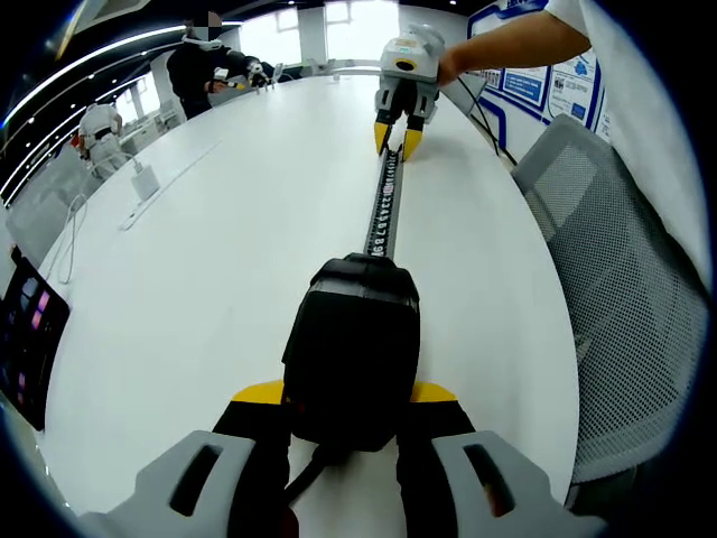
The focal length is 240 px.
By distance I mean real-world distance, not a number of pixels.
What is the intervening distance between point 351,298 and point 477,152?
1.405ft

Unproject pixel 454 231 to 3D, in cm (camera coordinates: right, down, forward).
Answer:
(10.0, -4.0, 21.5)

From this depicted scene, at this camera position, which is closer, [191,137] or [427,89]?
[427,89]

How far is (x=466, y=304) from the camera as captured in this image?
165 millimetres

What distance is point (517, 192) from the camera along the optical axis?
0.891 ft

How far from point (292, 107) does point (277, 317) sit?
0.68 metres

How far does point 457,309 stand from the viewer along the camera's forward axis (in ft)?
0.53

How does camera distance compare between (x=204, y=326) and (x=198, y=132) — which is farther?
(x=198, y=132)

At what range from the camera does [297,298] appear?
0.560 ft

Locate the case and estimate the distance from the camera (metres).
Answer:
[353,337], 0.065 metres

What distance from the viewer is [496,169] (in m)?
0.31

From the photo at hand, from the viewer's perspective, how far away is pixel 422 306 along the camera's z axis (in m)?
0.17

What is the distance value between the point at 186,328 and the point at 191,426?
0.08 meters

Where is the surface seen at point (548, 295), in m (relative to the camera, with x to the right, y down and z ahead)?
(0.186, 0.022, 0.167)

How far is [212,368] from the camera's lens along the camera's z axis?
0.14 metres

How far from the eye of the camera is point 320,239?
0.21m

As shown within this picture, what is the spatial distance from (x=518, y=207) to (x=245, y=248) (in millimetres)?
325

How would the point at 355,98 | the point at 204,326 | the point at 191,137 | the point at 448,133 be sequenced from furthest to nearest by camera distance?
the point at 355,98 → the point at 191,137 → the point at 448,133 → the point at 204,326
